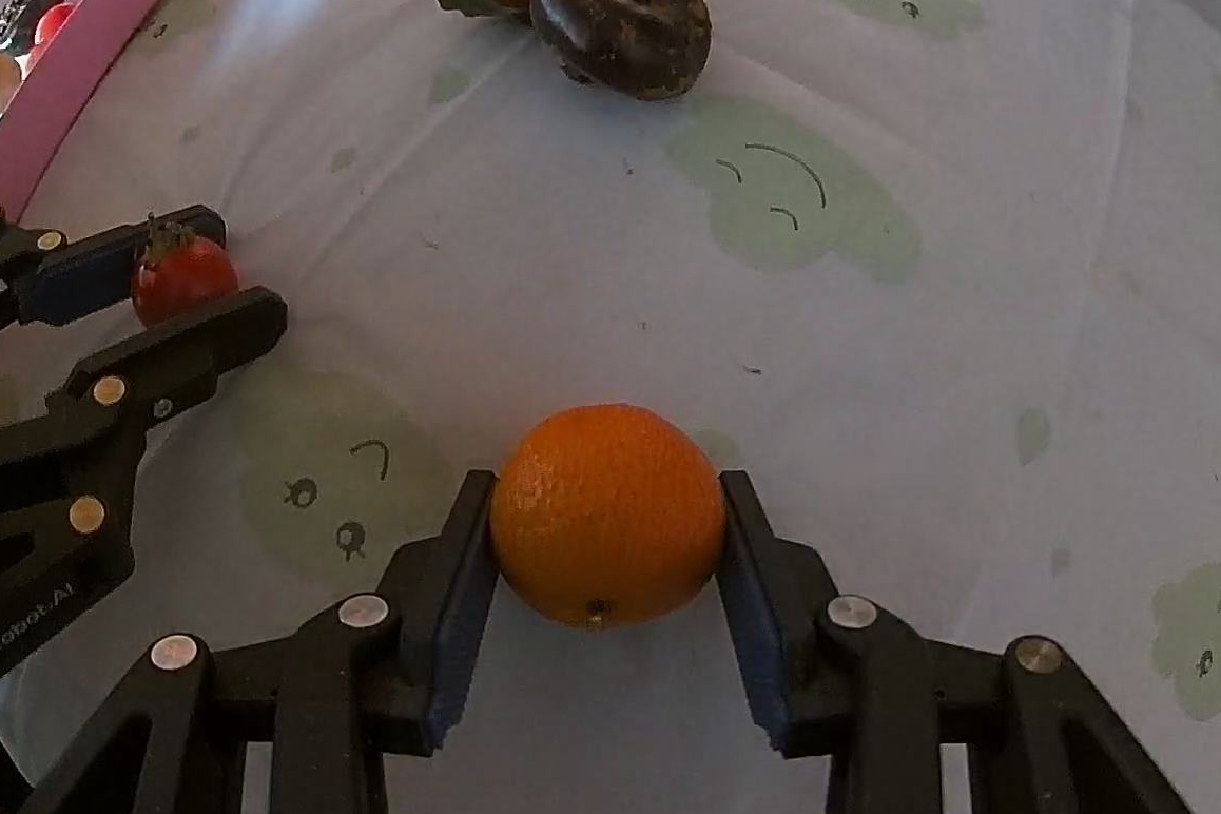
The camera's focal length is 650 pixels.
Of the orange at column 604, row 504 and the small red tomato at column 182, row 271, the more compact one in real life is the small red tomato.
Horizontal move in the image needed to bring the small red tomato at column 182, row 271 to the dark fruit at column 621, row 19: right.
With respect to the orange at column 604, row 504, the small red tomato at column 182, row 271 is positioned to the left in the frame.
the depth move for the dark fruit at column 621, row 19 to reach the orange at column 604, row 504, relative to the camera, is closer
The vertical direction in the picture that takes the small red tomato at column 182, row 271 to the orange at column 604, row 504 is down.
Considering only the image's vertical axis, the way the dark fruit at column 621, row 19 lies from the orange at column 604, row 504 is up.
